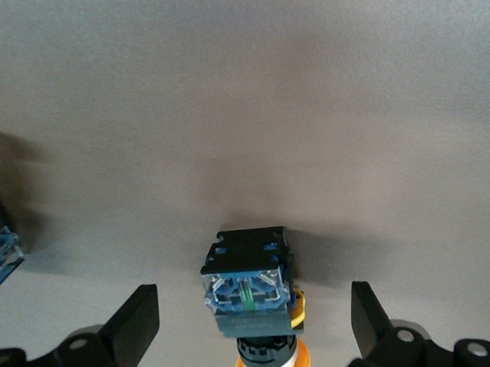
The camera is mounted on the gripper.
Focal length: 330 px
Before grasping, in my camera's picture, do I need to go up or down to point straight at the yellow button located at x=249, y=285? Up
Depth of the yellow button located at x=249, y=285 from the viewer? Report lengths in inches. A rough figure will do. 5 inches
